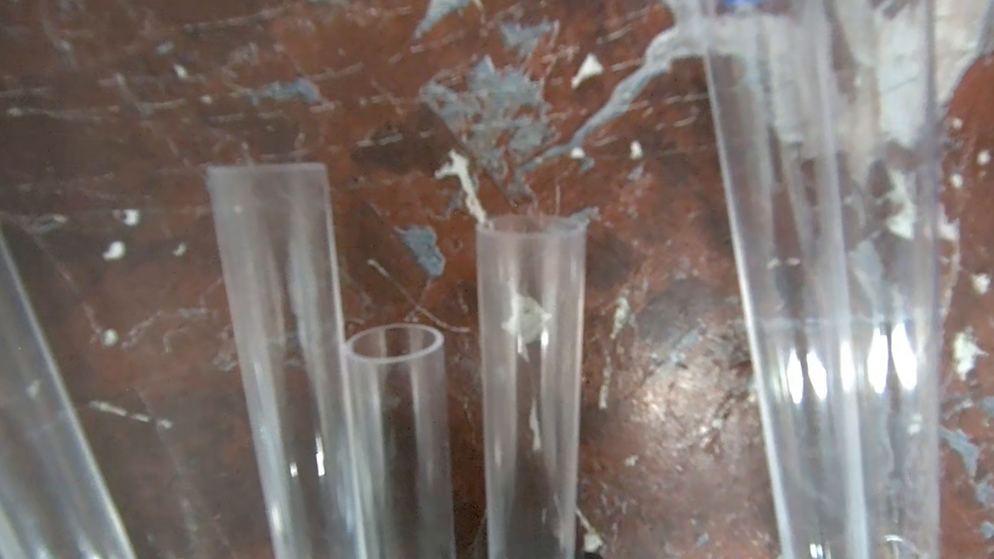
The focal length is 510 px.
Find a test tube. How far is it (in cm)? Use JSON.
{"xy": [391, 356], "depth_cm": 8.7}
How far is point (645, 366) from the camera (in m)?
0.090
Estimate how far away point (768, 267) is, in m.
0.085
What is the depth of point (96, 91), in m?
0.075
